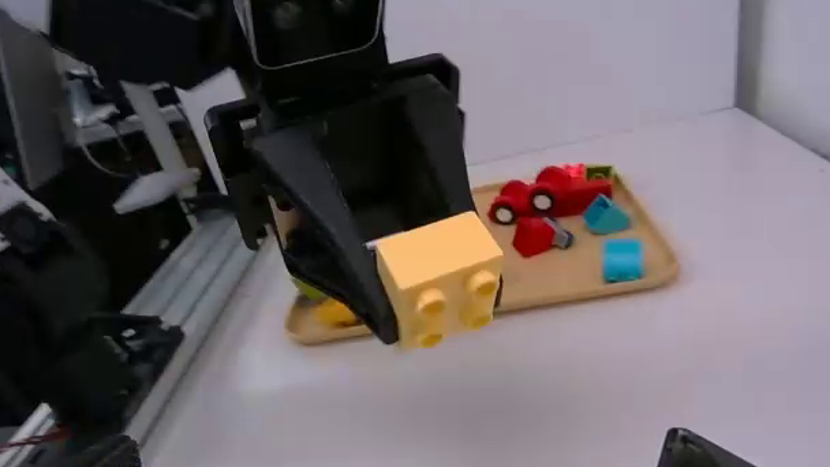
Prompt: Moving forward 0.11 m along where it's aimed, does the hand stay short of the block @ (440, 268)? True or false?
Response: false

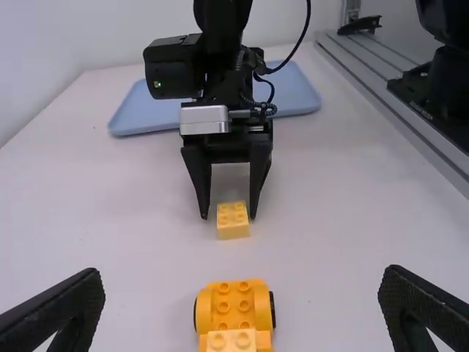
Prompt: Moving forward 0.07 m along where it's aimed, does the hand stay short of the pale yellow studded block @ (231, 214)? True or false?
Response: true

